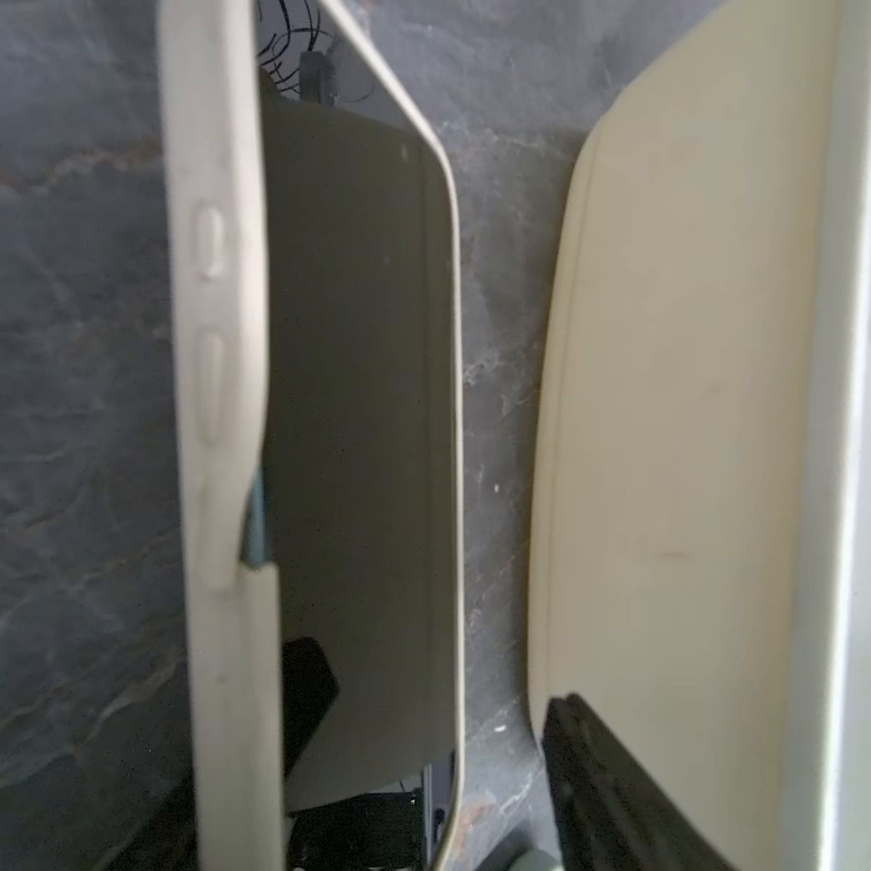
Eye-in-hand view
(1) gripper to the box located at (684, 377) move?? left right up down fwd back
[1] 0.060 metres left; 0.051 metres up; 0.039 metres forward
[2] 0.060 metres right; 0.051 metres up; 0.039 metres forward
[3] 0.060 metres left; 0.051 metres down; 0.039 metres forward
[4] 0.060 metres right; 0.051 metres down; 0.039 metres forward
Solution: 2
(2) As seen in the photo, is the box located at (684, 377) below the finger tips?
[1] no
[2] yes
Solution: 1
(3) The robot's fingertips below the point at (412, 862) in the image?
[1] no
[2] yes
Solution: 1
